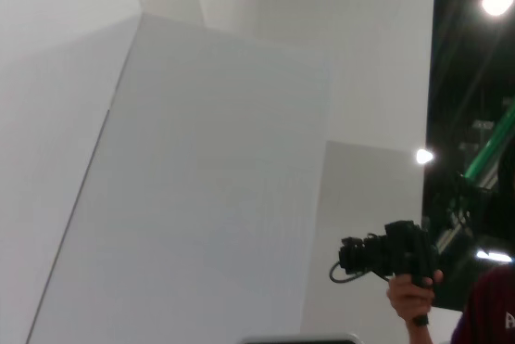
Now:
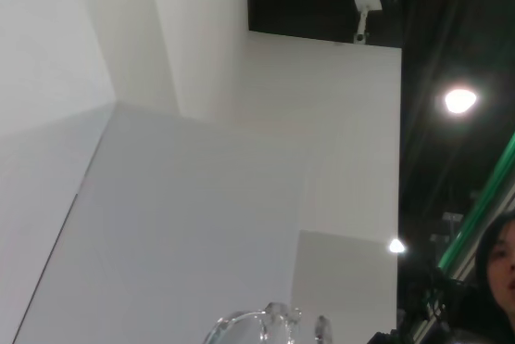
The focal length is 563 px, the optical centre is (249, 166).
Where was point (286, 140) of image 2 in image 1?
[313, 50]
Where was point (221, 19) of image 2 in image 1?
out of view
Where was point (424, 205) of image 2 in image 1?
[454, 113]
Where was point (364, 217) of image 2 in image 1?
[392, 127]
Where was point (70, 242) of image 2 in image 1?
[105, 155]
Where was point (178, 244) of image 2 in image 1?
[207, 156]
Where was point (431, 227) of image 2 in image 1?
[460, 135]
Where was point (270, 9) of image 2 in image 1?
out of view
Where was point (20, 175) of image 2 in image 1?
[54, 91]
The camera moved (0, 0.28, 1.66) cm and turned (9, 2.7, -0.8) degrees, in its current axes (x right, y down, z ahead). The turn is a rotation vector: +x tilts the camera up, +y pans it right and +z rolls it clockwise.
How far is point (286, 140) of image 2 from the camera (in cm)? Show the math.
In image 1: (313, 50)
Lens distortion: small
Corrected for the turn = (313, 50) rotated by (-9, -2.7, 0.8) degrees = (286, 141)
Disparity in y = 141 − 140 = 1 px, too small to triangulate
Estimated depth ≈ 219.0 cm
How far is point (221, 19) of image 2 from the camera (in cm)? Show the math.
In image 1: out of view, so can't triangulate
Estimated depth ≈ 196.5 cm
